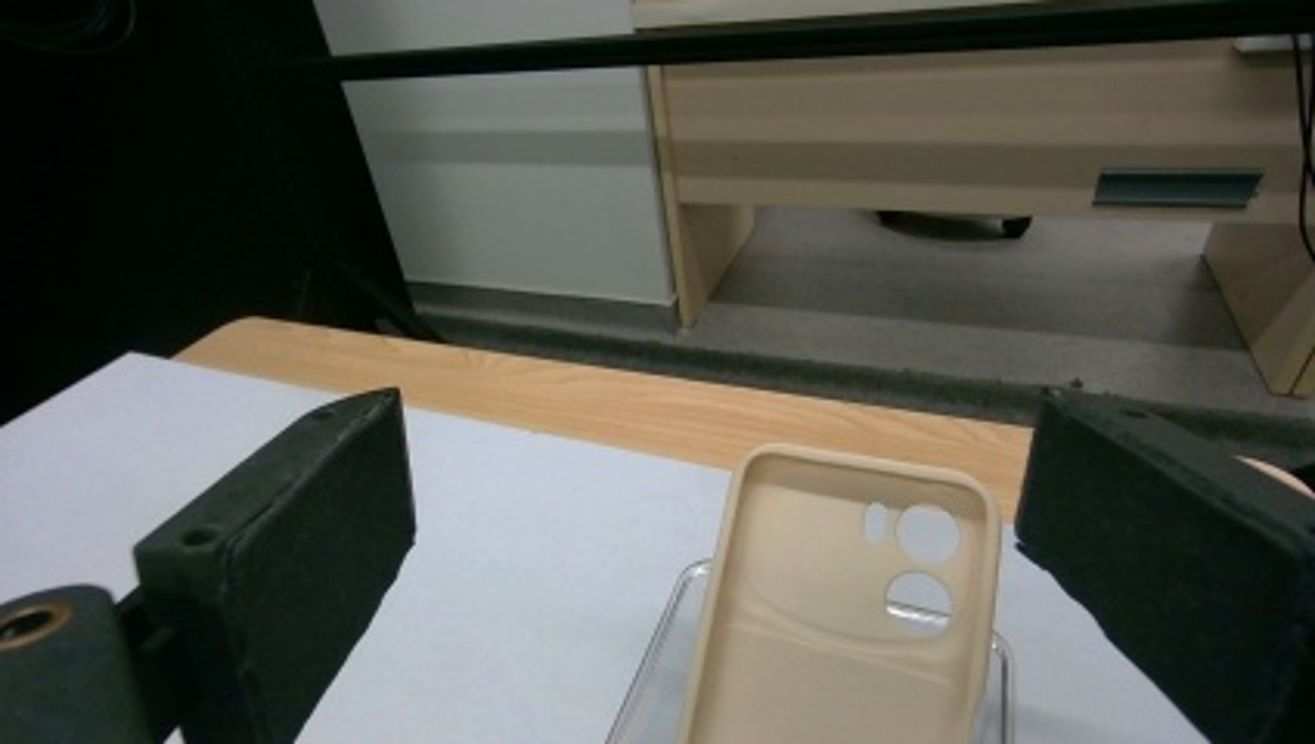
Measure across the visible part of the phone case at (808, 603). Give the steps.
Real size ≈ 8.2 cm
Edges: (707, 591), (990, 626)
Size in pixels = √((990 − 707)² + (626 − 591)²) = 285 px
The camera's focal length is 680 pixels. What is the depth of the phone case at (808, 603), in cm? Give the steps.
Depth = focal length × real size / size in pixels = 680 × 8.2 / 285 = 19.6 cm
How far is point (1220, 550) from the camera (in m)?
0.06
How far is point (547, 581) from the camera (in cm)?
31.8
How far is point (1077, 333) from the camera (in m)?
1.45
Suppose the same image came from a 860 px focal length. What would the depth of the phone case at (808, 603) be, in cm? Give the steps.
Depth = focal length × real size / size in pixels = 860 × 8.2 / 285 = 24.7 cm
